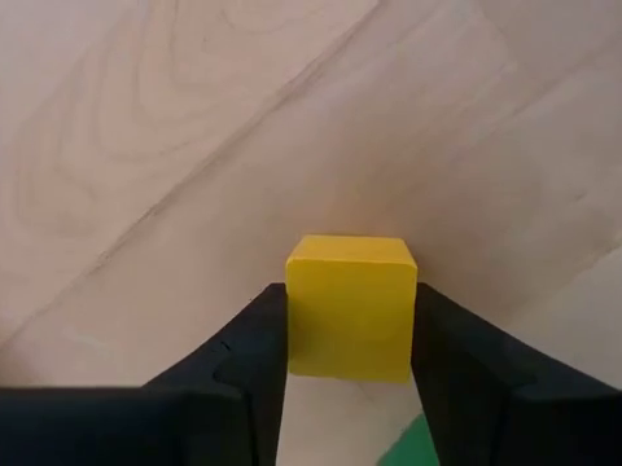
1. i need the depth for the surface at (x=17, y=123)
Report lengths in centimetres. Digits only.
12.9
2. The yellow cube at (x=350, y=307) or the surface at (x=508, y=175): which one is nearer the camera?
yellow cube at (x=350, y=307)
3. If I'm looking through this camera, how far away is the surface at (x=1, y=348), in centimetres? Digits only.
14.6
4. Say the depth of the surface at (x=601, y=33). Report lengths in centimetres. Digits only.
10.7
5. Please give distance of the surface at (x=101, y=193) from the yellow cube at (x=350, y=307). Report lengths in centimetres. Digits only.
8.8
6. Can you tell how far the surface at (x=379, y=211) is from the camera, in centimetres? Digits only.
12.1
